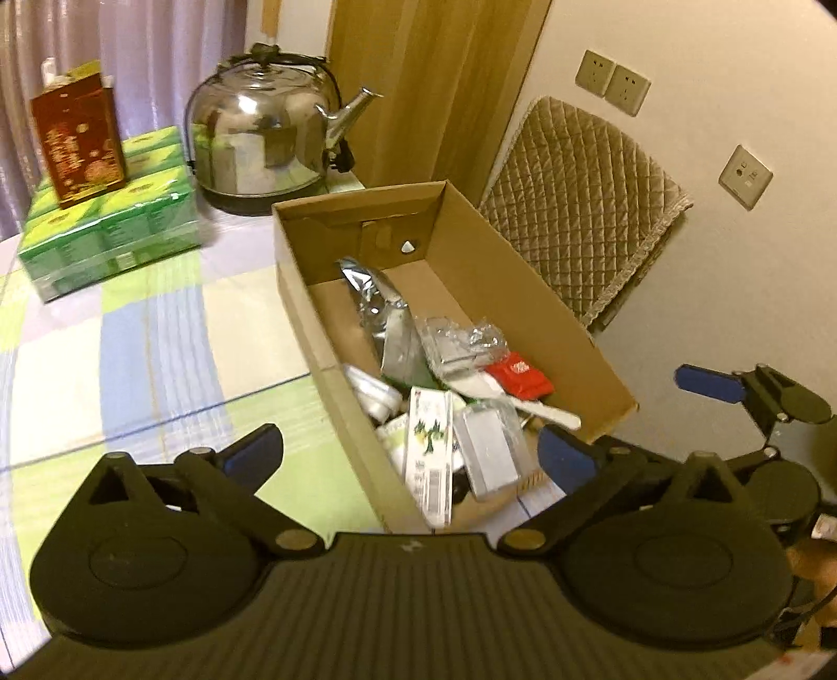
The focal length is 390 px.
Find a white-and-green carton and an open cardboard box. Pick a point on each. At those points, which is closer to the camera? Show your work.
White-and-green carton: at (432, 440), depth ≈ 29.8 cm
Open cardboard box: at (523, 293), depth ≈ 38.7 cm
Comparison: 29.8 < 38.7
Closer: white-and-green carton
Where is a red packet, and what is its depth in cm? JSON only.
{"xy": [518, 374], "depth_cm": 36.4}
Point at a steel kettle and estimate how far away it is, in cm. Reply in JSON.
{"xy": [262, 136], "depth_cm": 42.5}
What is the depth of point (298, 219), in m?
0.359
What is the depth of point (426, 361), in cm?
34.7
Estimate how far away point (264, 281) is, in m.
0.428
